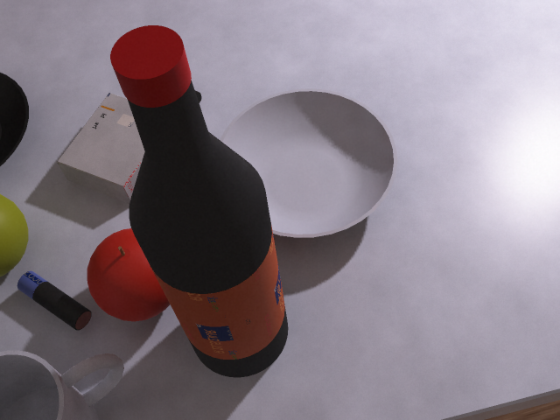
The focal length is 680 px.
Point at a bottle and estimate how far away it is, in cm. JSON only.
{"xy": [199, 213], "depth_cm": 33.5}
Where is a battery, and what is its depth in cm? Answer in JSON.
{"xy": [54, 300], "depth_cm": 53.5}
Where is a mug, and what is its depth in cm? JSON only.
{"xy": [39, 388], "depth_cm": 51.1}
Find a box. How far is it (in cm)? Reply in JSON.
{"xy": [106, 151], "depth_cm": 59.5}
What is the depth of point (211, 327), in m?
0.426
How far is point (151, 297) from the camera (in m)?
0.498
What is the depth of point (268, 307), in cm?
43.8
